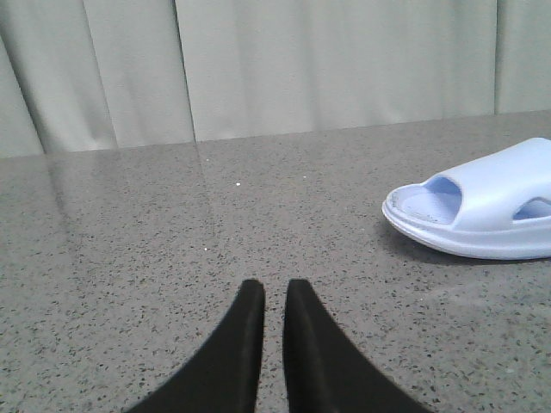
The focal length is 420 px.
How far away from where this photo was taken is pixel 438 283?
0.265 m

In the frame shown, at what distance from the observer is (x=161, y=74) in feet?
1.984

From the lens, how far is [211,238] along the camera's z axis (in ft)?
1.152

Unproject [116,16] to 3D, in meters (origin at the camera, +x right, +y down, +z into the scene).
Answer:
(-0.212, -0.230, 0.570)

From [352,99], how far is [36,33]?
455 millimetres

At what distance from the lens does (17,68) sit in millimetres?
621

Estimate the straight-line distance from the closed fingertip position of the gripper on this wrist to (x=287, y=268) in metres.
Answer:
0.183

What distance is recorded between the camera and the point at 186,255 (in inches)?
12.95

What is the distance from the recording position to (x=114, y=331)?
0.256 m

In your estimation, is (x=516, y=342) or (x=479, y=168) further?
(x=479, y=168)

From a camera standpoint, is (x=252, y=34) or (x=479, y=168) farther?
(x=252, y=34)

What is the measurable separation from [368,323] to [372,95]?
1.465ft

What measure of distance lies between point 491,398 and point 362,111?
49.3 cm

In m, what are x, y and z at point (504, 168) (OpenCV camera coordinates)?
(0.156, -0.014, 0.292)

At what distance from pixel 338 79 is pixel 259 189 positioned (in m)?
0.269

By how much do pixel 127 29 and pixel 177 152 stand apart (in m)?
0.177

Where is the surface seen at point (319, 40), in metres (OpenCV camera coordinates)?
(0.062, -0.212, 0.608)

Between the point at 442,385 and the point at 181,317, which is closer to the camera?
the point at 442,385

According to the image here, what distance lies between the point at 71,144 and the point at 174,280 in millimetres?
451

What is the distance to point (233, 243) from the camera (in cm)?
33.8

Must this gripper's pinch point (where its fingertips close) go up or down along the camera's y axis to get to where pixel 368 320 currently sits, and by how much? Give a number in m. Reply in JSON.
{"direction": "down", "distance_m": 0.041}

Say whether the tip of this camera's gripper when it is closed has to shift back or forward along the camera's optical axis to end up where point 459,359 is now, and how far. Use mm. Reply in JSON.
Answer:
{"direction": "forward", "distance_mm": 93}

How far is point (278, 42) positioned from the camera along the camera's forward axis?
1.928 feet

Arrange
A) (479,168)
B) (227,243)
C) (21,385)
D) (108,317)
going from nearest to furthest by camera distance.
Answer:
(21,385) → (108,317) → (479,168) → (227,243)

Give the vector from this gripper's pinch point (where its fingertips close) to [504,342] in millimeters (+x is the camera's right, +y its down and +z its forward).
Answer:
(115, 44, 100)

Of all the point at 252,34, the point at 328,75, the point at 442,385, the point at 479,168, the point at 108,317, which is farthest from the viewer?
the point at 328,75

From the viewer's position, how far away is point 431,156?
47.7 centimetres
